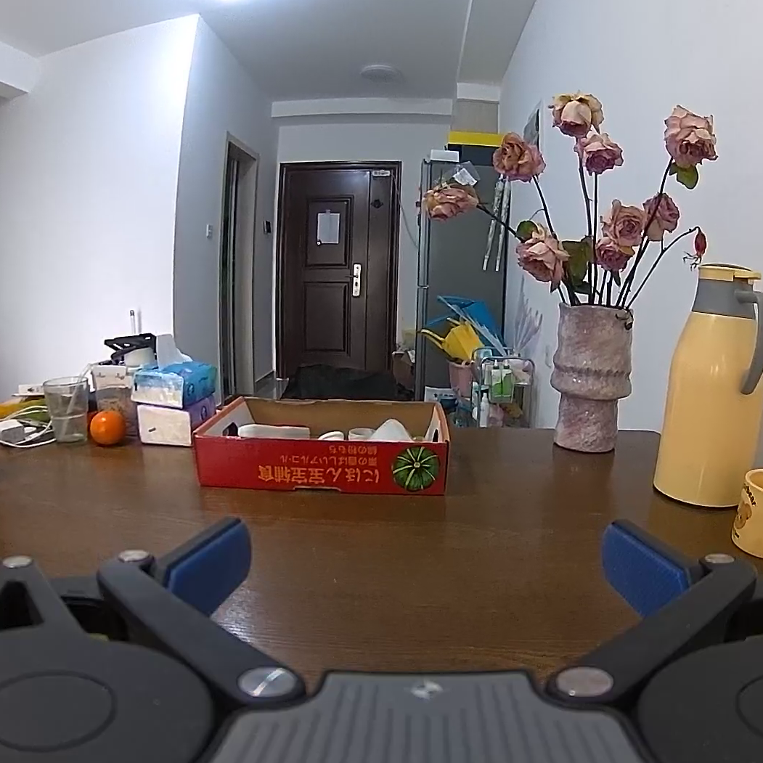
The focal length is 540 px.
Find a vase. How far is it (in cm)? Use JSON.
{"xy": [594, 339], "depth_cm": 81.9}
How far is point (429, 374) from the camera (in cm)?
349.5
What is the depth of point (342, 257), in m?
4.983
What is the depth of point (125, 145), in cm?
265.0
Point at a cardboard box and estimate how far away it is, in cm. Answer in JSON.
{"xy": [368, 467], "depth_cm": 66.4}
